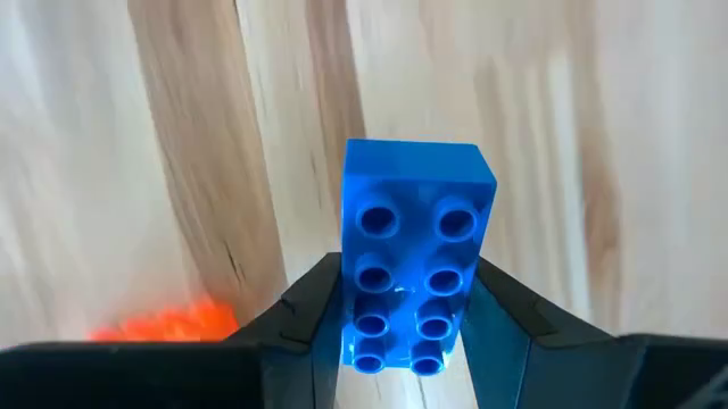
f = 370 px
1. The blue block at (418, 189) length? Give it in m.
~0.061 metres.
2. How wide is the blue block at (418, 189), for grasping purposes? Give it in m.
~0.031 metres.
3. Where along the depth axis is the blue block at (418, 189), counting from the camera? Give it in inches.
~3.0 inches.
